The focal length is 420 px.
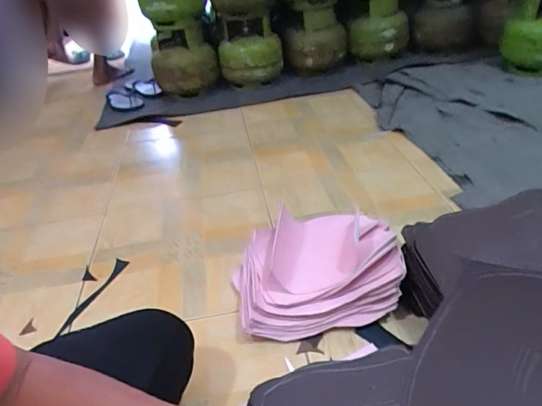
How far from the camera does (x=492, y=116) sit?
1152 mm

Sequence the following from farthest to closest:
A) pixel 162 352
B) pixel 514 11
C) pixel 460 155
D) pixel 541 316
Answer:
pixel 514 11 > pixel 460 155 > pixel 162 352 > pixel 541 316

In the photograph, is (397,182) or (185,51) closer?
(397,182)

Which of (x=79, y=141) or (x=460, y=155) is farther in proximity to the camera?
(x=79, y=141)

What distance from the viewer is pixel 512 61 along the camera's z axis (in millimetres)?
1389

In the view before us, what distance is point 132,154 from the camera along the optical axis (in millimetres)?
1355

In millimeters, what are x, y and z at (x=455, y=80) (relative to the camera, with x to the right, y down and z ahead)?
(659, -440, 1489)

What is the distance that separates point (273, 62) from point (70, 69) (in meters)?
1.28

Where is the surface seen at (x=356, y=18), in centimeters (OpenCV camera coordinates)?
(31.3, -67.9, 153.4)

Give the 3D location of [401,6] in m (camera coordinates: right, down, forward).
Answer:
(0.525, -0.791, 1.673)

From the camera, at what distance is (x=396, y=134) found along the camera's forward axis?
1.22m

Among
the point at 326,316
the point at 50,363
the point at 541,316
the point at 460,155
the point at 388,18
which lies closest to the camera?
the point at 541,316

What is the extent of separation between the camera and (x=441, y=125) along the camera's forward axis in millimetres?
1181

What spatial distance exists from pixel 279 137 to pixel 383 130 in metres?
0.38

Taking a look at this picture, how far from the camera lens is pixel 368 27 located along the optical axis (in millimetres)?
1533

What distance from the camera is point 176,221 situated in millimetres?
1060

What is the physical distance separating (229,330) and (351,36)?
48.45 inches

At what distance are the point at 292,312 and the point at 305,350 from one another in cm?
6.2

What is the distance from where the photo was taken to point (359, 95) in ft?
4.88

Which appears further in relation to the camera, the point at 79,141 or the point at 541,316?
the point at 79,141

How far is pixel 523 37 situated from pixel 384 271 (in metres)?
1.14

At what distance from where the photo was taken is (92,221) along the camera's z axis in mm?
1036

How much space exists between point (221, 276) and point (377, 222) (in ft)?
1.04
